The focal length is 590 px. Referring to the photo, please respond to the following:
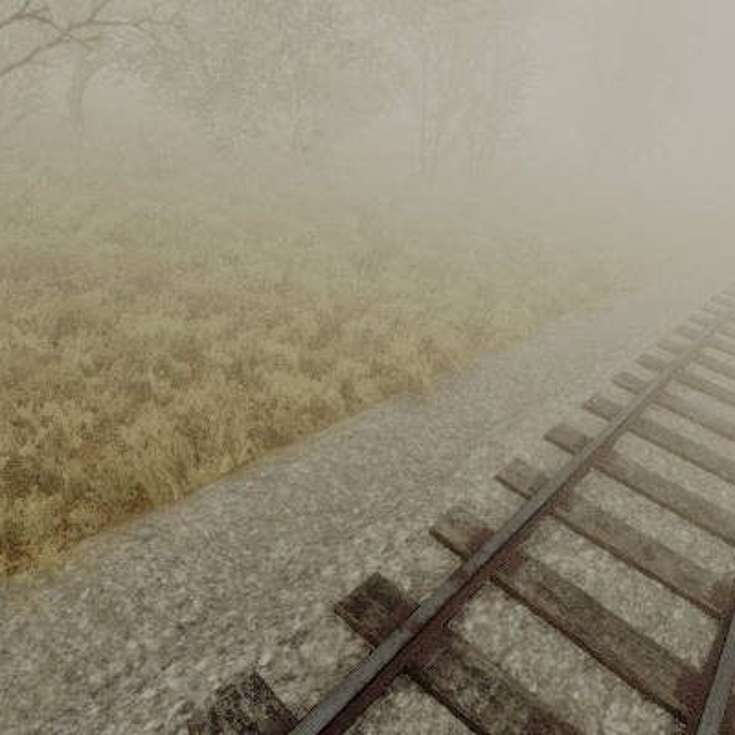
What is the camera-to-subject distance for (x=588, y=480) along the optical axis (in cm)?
539

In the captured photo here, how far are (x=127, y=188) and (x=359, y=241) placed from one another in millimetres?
5064

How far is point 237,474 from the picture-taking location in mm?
5121

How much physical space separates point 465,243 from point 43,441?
10223 millimetres

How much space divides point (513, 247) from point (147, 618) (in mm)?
11742

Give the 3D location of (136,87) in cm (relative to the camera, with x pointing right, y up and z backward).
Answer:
(-923, 1142, -2397)

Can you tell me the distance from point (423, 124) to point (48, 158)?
10786mm

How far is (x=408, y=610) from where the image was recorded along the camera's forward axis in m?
3.79

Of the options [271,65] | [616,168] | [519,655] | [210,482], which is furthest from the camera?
[616,168]

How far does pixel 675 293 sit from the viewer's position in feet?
39.2

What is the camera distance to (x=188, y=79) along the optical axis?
568 inches

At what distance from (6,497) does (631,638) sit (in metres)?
4.74

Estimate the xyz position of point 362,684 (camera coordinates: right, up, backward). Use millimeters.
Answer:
(-5, -1608, -3165)

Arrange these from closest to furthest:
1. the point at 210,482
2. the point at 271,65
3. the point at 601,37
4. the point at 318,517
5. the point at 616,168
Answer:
the point at 318,517 < the point at 210,482 < the point at 271,65 < the point at 616,168 < the point at 601,37

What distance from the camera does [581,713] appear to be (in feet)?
11.3

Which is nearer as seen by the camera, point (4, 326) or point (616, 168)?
point (4, 326)

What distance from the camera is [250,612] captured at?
3773 mm

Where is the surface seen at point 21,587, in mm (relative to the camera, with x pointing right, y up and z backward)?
(-2078, -1311, -3913)

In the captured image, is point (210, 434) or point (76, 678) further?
point (210, 434)

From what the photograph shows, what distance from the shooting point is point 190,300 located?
26.8ft

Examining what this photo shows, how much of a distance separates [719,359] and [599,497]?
16.3 feet

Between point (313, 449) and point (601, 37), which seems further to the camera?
point (601, 37)

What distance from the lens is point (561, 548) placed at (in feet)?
15.0
